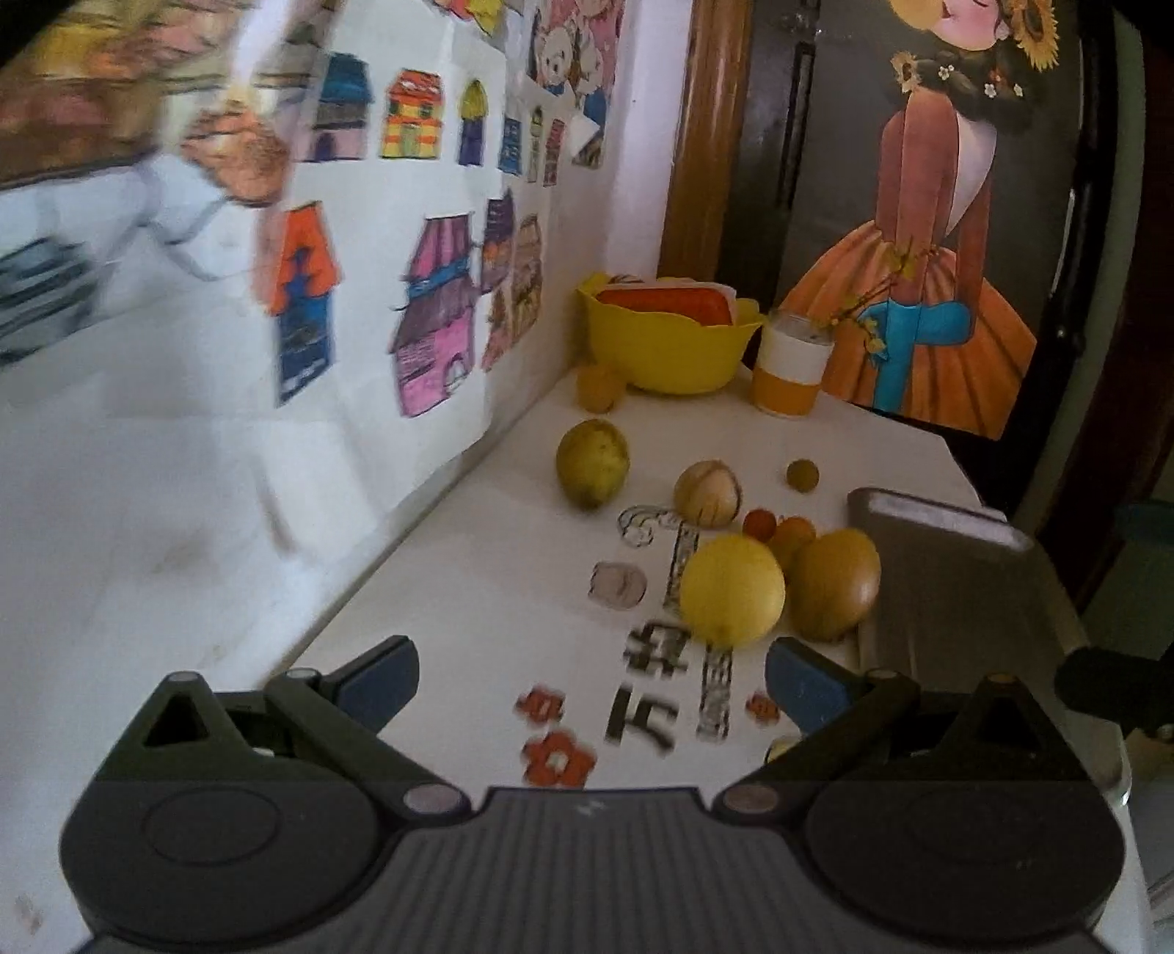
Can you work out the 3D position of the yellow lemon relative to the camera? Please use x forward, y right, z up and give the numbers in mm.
(263, 69, -41)
